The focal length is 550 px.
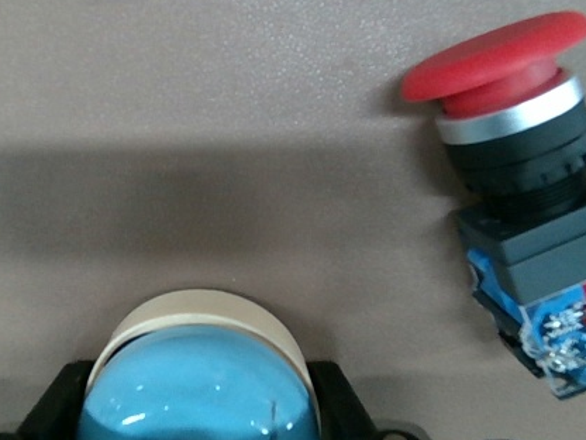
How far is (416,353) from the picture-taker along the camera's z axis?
0.153 meters

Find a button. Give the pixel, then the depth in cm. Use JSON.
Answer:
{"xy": [545, 196], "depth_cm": 11.7}

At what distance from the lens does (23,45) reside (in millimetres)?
129

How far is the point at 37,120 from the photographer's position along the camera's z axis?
0.133 metres

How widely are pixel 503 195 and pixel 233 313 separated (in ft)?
0.221

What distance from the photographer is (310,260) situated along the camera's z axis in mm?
145

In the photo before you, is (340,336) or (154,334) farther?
(340,336)

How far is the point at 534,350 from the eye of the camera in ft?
0.403

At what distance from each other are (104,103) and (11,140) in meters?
0.027

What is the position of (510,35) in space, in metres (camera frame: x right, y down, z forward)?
(0.044, -0.038, 0.114)

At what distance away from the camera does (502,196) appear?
0.120 m

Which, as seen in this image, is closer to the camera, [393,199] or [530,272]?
[530,272]

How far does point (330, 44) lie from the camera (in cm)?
13.4

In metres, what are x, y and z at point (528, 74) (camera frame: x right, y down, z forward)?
(0.046, -0.029, 0.109)

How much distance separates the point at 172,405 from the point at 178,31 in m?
0.087

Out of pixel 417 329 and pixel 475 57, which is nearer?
pixel 475 57

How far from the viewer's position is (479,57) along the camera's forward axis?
109 millimetres

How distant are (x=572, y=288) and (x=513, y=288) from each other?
0.012 meters
